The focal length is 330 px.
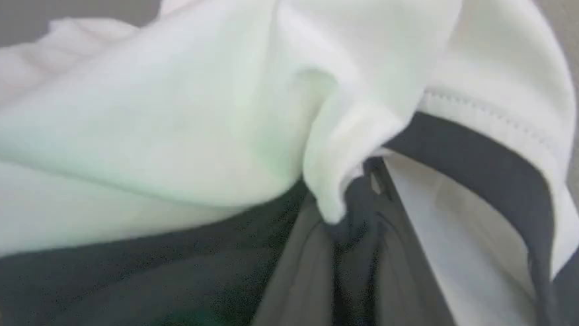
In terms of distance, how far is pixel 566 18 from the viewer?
16.2 centimetres

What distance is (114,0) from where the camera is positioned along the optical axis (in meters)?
0.643

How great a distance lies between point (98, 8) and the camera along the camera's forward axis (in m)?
0.650

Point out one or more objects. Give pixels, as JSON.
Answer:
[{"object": "garment", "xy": [250, 89]}]

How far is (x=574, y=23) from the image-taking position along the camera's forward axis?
161 mm

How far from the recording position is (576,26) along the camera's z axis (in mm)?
161

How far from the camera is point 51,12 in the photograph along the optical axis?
0.662 metres
